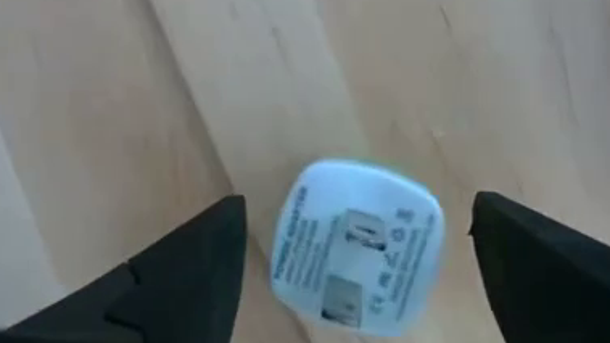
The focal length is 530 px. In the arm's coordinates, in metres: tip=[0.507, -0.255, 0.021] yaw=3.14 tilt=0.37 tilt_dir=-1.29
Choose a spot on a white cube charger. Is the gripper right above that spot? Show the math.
White cube charger: at (356, 248)
Where the gripper would land: (371, 221)
Gap right in the picture ≈ -0.003 m
Gap up in the picture ≈ -0.006 m
Picture right, in the arm's axes = (cos(yaw), sin(yaw)) = (cos(3.14), sin(3.14)) = (-1.000, 0.002)
Picture up, in the arm's axes = (-sin(yaw), cos(yaw)) = (-0.002, -1.000)
Move = gap right × picture right + gap up × picture up = -0.003 × (-1.000, 0.002) + (-0.006) × (-0.002, -1.000) = (0.003, 0.006) m
Goal = tip + move = (0.507, -0.255) + (0.003, 0.006) = (0.510, -0.249) m
Distance to move = √(0.003² + 0.006²) = 0.007 m
Lined up (within 0.02 m)? 0.007 < 0.02, so yes
